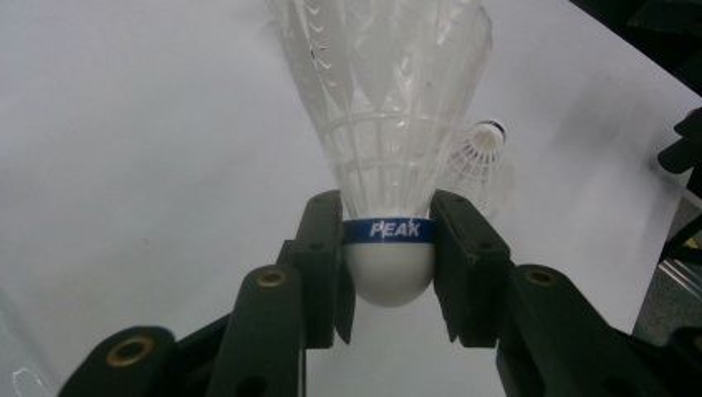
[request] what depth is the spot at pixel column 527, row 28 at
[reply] 368 millimeters
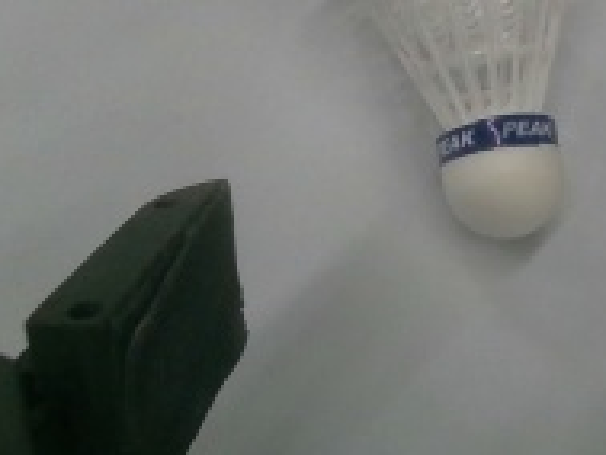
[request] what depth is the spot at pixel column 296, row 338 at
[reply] 140 millimeters
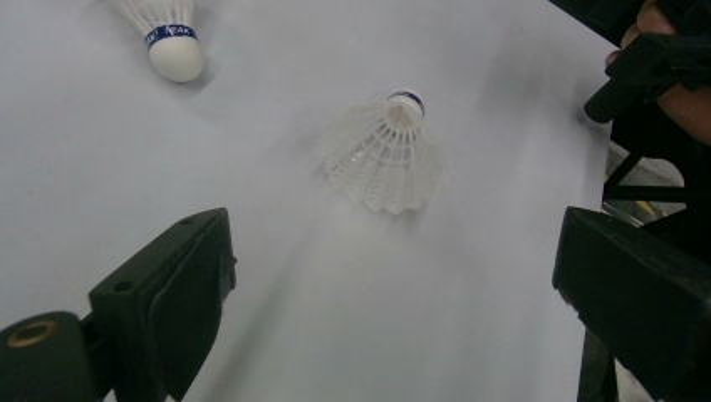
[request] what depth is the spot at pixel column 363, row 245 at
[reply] 193 millimeters
